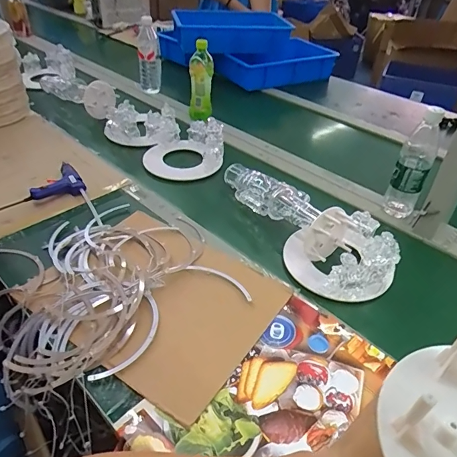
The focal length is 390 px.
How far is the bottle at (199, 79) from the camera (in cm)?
112.6
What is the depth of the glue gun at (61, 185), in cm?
85.1
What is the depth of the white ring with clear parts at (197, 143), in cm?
96.2
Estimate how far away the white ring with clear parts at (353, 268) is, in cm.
69.1
